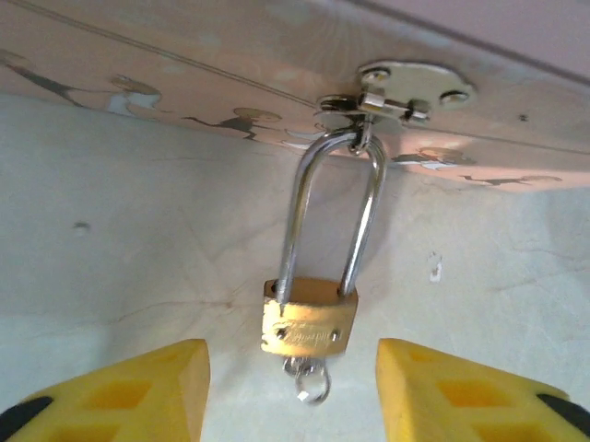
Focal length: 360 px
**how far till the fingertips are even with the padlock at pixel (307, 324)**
0.9 inches or so.

